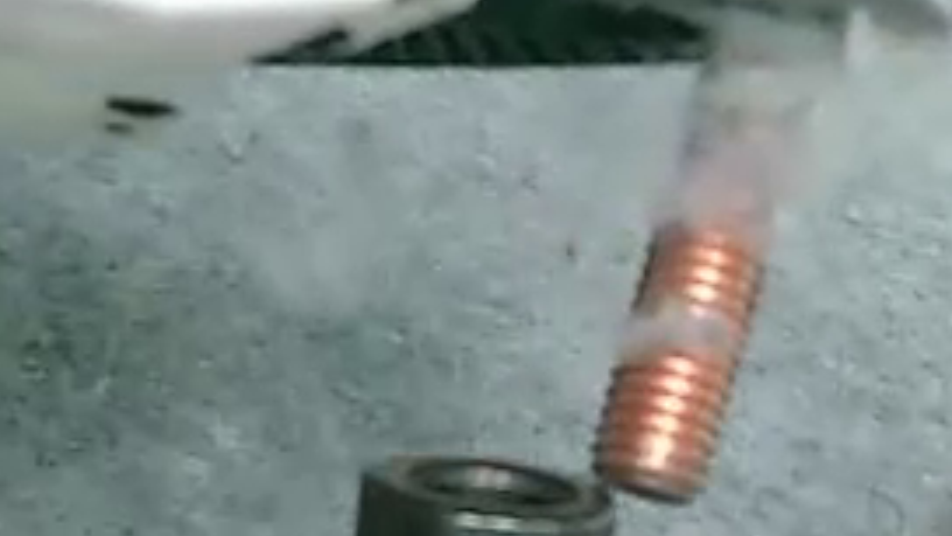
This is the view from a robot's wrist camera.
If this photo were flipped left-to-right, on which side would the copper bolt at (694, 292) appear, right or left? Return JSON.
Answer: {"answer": "left"}
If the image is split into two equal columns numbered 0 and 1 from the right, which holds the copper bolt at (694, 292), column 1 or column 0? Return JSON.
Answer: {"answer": "column 0"}
